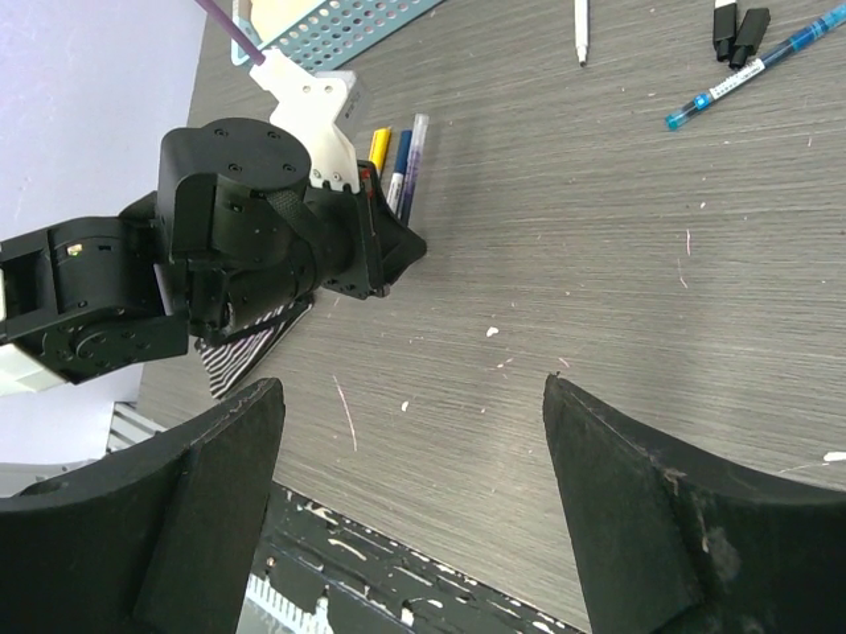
Q1. Under 20 centimetres from my fingertips to the black cap located at (747, 32)? True or false?
A1. False

Q2. how far do I still have to push forward to be even with the pen located at (803, 38)
Use centimetres.
A2. Still 24.0 centimetres.

Q3. To center the gripper on the pen located at (803, 38), go left or right?
A3. The answer is right.

